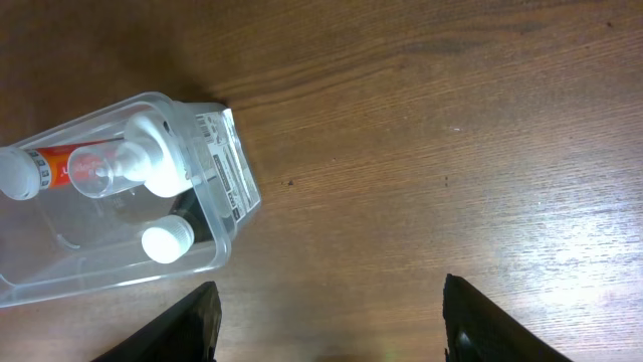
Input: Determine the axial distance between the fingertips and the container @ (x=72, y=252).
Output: Roughly 10.3 in ahead of the tips.
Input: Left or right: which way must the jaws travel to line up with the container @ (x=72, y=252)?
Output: Looks like left.
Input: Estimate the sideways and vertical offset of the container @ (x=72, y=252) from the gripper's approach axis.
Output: You'd move 12.4 in to the left and 7.3 in down.
